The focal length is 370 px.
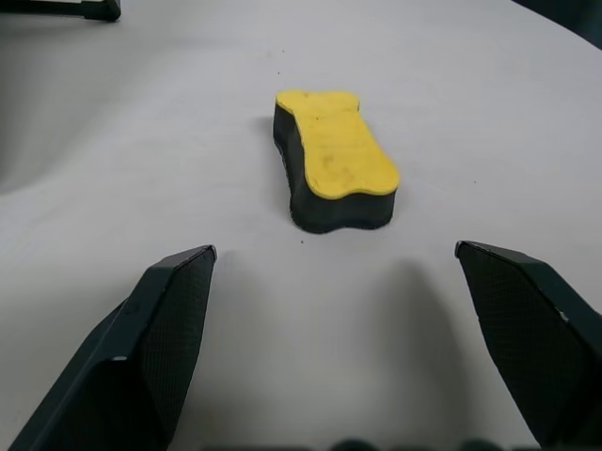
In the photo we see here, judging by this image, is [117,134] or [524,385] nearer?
[524,385]

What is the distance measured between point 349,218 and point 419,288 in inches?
1.24

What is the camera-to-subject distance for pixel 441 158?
16.3cm

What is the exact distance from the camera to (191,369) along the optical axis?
85mm

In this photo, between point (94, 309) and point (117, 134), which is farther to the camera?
point (117, 134)

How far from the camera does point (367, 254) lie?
0.123 metres

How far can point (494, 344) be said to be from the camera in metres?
0.082

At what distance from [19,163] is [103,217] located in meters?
0.045

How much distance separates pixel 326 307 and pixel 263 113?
10.6cm

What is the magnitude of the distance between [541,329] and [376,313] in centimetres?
4.5

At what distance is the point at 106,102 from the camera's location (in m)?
0.166

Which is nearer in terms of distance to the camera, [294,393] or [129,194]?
[294,393]

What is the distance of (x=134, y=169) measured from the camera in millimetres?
137

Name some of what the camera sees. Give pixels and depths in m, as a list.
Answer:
- eraser (331, 158): 0.125 m

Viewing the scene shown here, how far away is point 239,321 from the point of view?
10.0 centimetres

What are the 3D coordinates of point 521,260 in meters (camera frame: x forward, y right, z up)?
(0.077, 0.047, -0.008)

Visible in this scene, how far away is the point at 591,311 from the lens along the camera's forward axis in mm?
64

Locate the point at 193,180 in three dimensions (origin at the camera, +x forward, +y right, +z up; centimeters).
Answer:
(13.7, -3.8, 1.6)
